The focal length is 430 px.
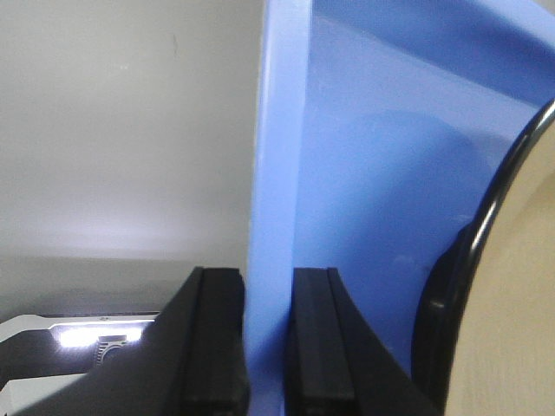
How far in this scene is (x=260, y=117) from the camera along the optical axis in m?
0.117

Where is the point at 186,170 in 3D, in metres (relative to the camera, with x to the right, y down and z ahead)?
(-0.199, -0.051, 1.041)

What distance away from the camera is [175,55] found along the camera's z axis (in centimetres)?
102.0

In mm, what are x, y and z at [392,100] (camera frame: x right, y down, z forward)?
(45, -33, 156)

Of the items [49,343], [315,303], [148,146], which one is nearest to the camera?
[315,303]

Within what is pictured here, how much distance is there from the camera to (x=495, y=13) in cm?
15.7

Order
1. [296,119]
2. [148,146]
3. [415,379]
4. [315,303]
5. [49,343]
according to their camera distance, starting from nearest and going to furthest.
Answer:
[315,303] → [296,119] → [415,379] → [49,343] → [148,146]

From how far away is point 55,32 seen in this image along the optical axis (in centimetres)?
101.4

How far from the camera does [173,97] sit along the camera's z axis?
1014 mm

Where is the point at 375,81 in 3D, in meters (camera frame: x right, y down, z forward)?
(0.040, -0.040, 0.158)

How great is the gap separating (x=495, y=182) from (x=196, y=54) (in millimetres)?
1011

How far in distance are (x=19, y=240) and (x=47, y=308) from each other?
0.173 meters

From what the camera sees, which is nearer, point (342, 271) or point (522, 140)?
point (522, 140)

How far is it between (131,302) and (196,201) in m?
0.305

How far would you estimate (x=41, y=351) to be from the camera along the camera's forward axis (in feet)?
2.877

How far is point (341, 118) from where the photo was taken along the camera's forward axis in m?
0.158

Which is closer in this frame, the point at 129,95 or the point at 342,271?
the point at 342,271

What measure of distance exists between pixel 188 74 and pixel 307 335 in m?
1.013

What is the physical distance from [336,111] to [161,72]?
92.0 centimetres

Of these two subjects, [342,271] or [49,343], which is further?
[49,343]

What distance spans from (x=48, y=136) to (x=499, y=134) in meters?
0.966

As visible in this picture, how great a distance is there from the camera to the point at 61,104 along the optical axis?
94.4 centimetres

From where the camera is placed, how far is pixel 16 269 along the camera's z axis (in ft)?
3.339
